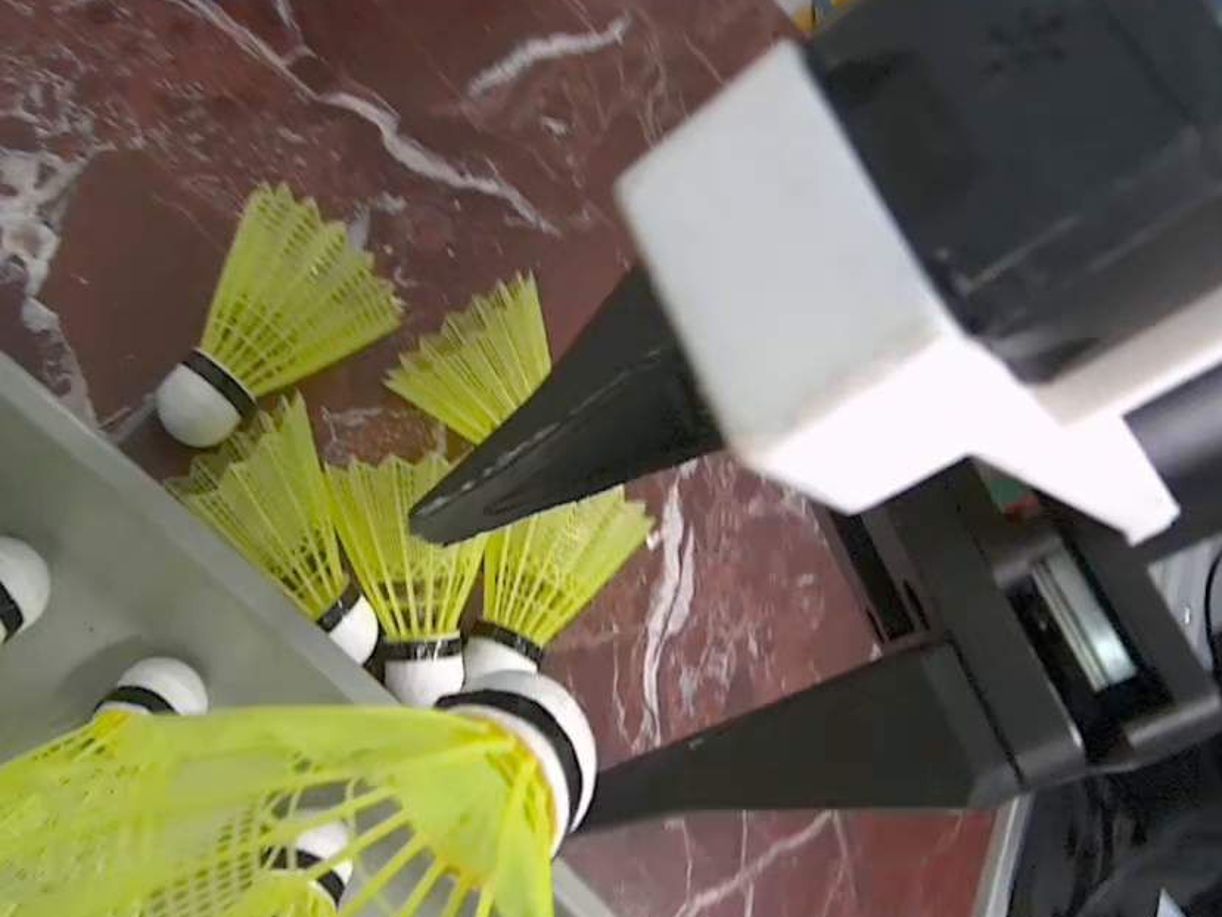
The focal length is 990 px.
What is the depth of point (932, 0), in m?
0.080
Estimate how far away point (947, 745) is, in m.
0.137
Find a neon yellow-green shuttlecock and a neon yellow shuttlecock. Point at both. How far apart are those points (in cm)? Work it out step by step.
Neon yellow-green shuttlecock: at (419, 577), depth ≈ 31.2 cm
Neon yellow shuttlecock: at (252, 484), depth ≈ 27.9 cm
Difference in the image plane ≈ 5.2 cm
Depth difference = 31.2 − 27.9 = 3.3 cm
Total distance = √(difference in the image plane² + depth difference²) = √(5.2² + 3.3²) = 6.2 cm
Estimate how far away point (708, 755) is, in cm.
15.2
